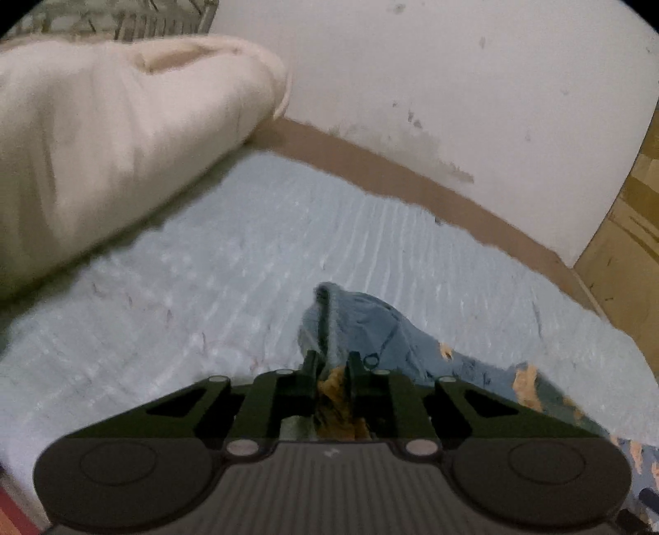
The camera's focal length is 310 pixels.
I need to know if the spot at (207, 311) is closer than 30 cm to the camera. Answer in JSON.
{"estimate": true}

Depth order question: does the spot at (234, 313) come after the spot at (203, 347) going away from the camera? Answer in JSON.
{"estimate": true}

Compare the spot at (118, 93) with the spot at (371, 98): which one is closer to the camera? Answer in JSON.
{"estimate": "spot at (118, 93)"}

